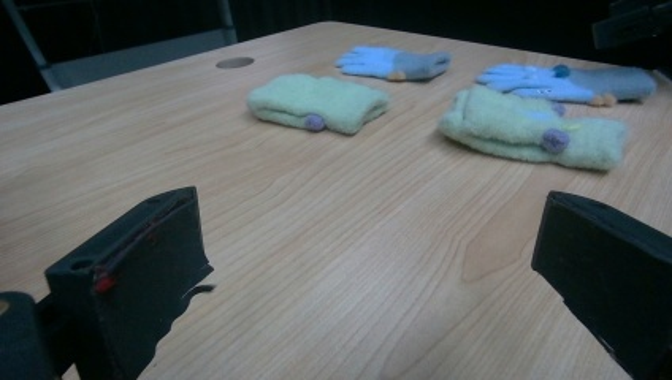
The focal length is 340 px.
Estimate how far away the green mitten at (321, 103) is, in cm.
28.7
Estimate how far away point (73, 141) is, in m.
0.29
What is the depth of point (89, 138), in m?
0.29
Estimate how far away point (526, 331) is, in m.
0.13
